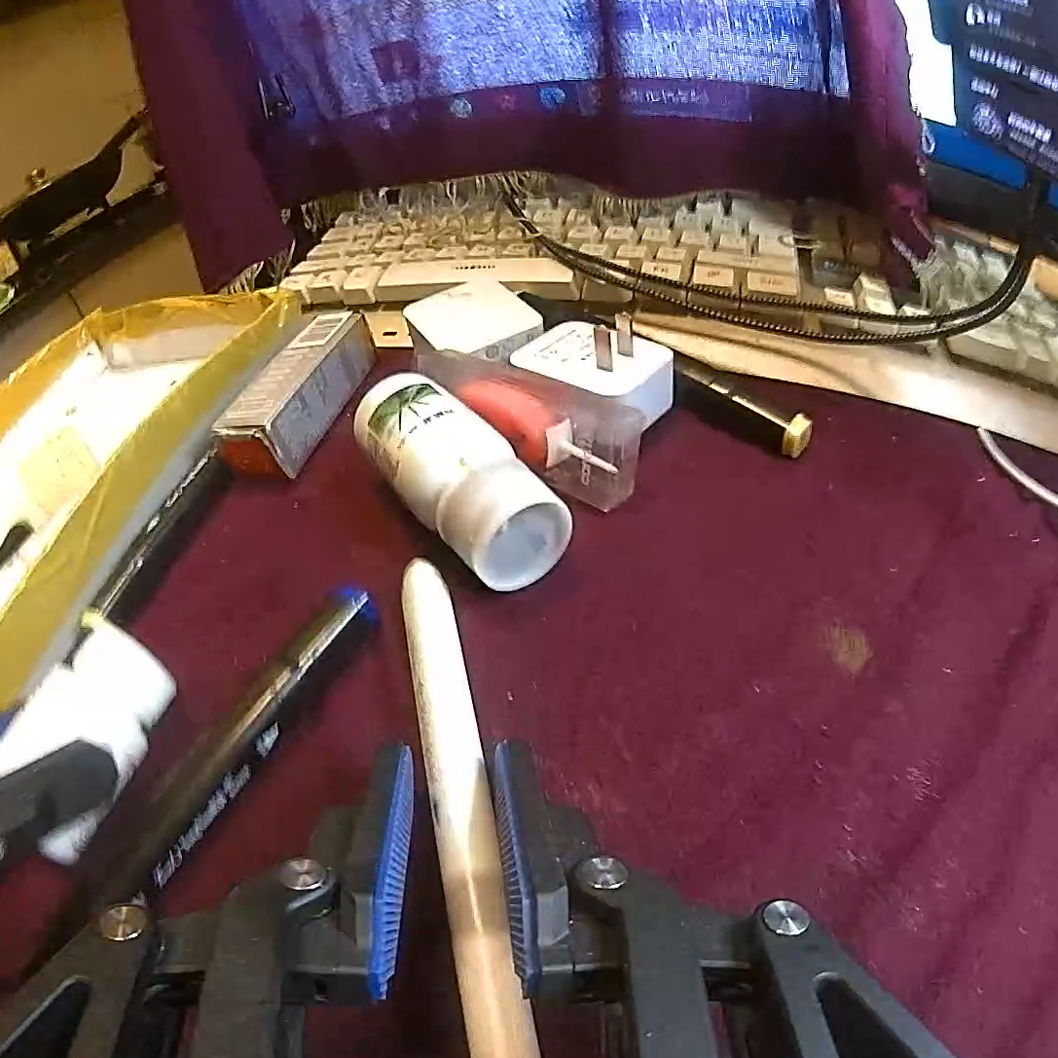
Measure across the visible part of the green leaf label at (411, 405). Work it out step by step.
Actual size ≈ 2.3 cm
Endpoints: (370, 432), (437, 390)
Apparent size = sqrt((437 - 370)^2 + (432 - 390)^2) = 79 px
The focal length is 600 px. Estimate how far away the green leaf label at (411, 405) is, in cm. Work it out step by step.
Distance from the camera = focal length * actual size / apparent size = 600 * 2.3 / 79 = 17.5 cm
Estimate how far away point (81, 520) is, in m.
0.176
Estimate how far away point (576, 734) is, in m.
0.128
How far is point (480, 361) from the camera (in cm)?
19.4
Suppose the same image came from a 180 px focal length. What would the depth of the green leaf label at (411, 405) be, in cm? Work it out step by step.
Distance from the camera = focal length * actual size / apparent size = 180 * 2.3 / 79 = 5.2 cm
